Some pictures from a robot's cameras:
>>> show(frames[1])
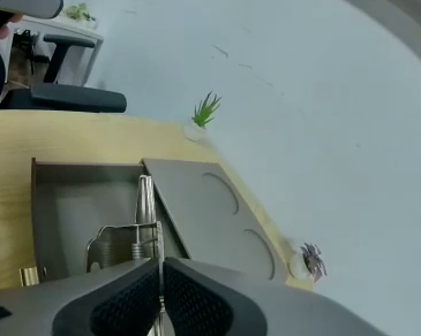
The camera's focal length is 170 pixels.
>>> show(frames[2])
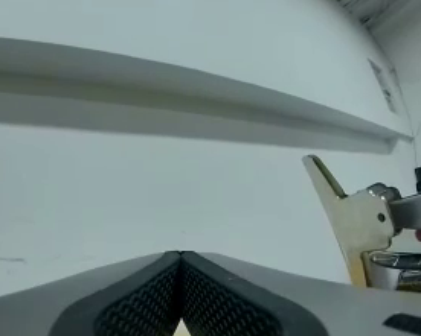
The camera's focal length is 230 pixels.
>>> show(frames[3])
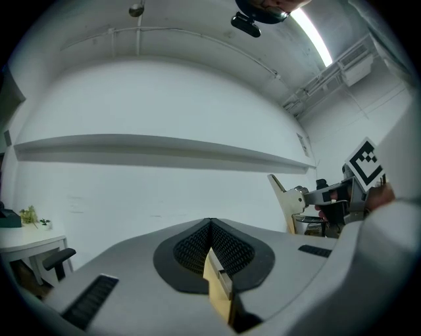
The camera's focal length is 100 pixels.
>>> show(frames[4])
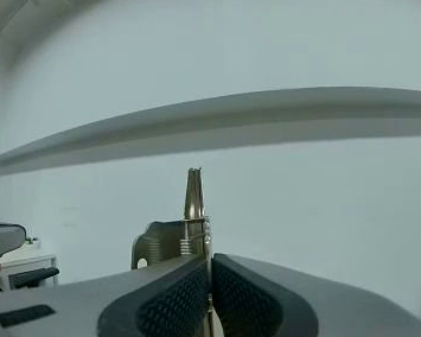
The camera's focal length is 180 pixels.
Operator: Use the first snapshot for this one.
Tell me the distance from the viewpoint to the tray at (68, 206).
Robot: 14.1 centimetres
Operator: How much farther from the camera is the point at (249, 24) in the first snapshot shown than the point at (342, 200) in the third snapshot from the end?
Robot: 23.2 centimetres
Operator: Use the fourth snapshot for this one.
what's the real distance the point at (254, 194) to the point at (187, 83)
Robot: 52.9 centimetres
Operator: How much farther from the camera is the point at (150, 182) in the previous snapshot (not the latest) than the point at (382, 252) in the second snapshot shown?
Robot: 44.1 centimetres
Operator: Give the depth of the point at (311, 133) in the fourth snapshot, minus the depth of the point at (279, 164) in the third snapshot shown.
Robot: -58.0 centimetres
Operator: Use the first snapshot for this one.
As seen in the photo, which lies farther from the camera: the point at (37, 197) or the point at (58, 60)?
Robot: the point at (58, 60)
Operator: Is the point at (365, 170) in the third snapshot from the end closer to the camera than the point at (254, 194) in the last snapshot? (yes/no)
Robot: no
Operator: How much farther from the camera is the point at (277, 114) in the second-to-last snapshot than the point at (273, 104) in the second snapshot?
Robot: 59.8 centimetres
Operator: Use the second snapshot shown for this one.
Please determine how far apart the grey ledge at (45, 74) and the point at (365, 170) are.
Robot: 185.1 centimetres
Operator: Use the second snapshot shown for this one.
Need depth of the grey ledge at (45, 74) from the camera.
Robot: 52.3 centimetres
